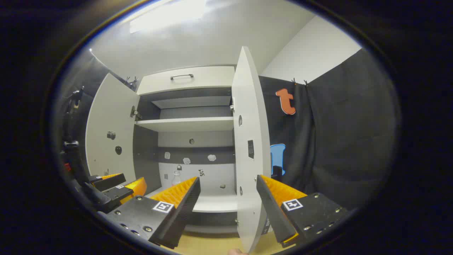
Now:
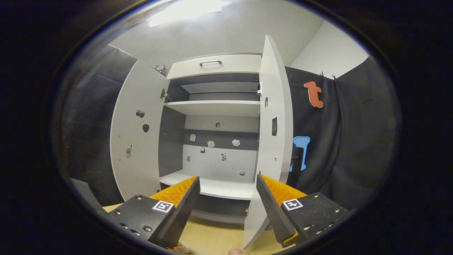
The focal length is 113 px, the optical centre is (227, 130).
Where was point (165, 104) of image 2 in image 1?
[135, 122]
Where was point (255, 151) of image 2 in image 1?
[232, 164]
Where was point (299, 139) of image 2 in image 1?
[274, 147]
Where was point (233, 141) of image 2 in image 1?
[209, 157]
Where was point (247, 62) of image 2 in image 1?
[219, 75]
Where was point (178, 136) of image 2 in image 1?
[153, 154]
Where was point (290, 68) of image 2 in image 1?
[262, 77]
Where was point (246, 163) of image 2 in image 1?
[225, 176]
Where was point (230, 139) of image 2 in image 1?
[206, 154]
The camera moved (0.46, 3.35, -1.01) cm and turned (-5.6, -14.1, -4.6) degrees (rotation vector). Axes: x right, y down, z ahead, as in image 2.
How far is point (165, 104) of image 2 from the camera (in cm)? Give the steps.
In image 1: (135, 122)
Lens distortion: too large to triangulate
Estimated depth ≈ 49.0 cm
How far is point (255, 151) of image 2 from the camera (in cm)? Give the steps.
In image 1: (232, 164)
Lens distortion: too large to triangulate
Estimated depth ≈ 68.4 cm
